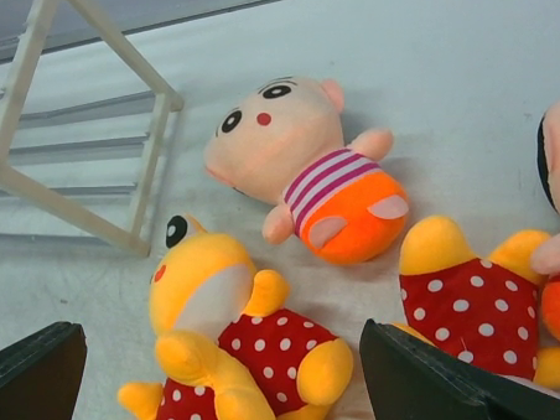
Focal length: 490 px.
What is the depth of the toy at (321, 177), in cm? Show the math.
Physical size ≈ 16.1 cm
Edges: (250, 95), (384, 250)
Size in the image = √((384 − 250)² + (250 − 95)²) = 205 px
Distance = focal length × physical size / size in the image = 490 × 16.1 / 205 = 38.5 cm
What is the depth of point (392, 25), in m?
0.452
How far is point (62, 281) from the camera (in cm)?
54.8
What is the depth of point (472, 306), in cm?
28.9
